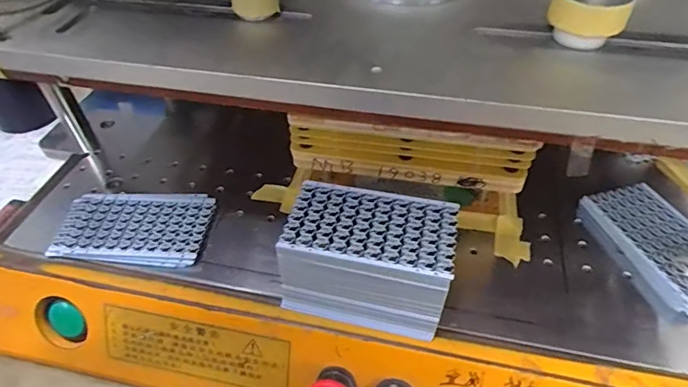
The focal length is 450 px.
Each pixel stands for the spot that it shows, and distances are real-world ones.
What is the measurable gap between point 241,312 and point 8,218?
0.249m

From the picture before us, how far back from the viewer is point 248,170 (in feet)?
1.488

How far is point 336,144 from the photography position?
1.247 ft

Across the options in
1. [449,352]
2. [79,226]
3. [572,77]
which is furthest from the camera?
[79,226]

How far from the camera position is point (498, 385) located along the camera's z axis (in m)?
0.314

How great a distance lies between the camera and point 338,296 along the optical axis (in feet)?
1.062

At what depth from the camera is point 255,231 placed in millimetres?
401

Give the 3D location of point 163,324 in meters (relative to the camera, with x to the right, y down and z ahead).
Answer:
(-0.143, 0.104, 0.356)

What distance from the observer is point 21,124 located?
2.120ft

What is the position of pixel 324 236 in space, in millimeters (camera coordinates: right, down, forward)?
(-13, 29, 302)

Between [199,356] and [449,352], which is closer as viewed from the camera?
[449,352]

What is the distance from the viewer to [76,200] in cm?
41.4

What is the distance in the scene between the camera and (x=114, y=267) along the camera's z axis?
1.225 ft

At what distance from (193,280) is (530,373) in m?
0.262

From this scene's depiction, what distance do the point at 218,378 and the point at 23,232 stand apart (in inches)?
8.88

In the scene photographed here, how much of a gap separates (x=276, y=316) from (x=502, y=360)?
0.166m

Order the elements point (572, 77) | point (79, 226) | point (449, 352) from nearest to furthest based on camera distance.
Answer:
point (572, 77)
point (449, 352)
point (79, 226)

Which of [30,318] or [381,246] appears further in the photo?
[30,318]

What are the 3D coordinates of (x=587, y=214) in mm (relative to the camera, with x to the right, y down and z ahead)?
(216, 18, 398)

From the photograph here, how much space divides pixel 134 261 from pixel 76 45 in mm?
172

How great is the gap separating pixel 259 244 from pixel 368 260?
13.5 centimetres

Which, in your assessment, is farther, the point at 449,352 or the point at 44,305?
the point at 44,305

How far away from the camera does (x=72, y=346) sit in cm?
38.7
